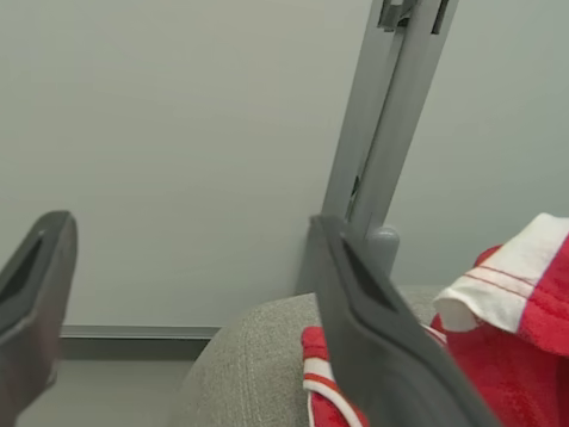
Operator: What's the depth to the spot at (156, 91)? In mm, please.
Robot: Its depth is about 572 mm.
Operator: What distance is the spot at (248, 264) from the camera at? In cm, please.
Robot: It's about 71.0 cm away.
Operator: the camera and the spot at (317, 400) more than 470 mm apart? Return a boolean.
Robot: false
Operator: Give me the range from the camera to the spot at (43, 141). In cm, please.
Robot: 56.7 cm.
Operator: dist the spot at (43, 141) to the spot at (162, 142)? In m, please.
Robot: Just about 0.124 m.
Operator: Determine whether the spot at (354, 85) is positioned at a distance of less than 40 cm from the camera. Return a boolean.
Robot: false
